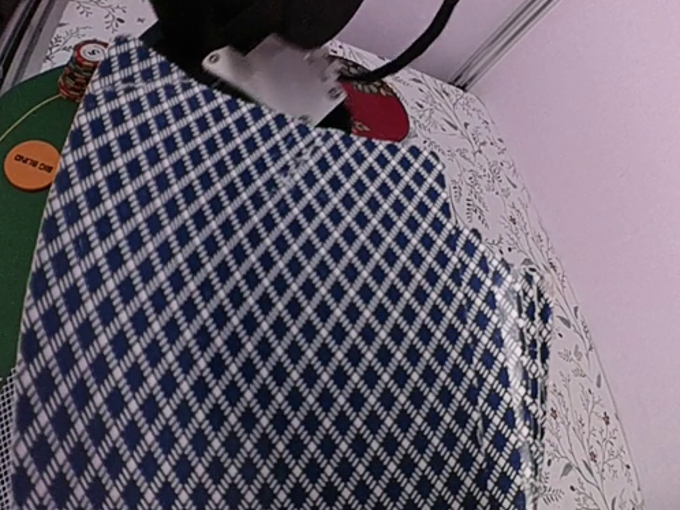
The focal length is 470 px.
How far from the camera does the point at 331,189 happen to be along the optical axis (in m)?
0.070

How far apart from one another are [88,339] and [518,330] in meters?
0.058

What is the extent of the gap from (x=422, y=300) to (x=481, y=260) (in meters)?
0.013

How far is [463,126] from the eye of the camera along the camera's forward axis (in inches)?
28.02

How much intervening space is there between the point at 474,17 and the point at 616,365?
61.7 cm

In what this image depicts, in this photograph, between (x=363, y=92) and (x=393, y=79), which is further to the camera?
(x=393, y=79)

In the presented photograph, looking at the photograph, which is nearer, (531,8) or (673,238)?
(673,238)

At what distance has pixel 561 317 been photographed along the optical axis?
0.580 m

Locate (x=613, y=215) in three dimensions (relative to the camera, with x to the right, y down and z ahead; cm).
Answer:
(39.2, -5.9, 58.6)

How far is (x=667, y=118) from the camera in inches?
20.23

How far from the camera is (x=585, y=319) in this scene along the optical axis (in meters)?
0.612

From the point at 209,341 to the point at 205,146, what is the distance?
2.6cm

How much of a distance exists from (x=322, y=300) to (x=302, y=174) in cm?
2.0

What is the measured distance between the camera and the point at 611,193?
591mm

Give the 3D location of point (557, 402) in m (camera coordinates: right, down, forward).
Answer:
(0.255, 0.174, 0.487)

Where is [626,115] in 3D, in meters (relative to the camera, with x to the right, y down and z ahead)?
(0.415, -0.208, 0.569)

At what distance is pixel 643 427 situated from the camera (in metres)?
0.509

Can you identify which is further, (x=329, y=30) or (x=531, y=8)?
(x=531, y=8)

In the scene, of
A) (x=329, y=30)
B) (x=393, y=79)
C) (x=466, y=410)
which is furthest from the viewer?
(x=393, y=79)

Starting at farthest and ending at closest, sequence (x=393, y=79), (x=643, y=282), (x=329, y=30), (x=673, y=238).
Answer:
(x=393, y=79)
(x=643, y=282)
(x=673, y=238)
(x=329, y=30)

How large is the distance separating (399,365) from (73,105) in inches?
16.23

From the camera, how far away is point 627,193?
56.8cm

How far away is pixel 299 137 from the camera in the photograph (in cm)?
7.1
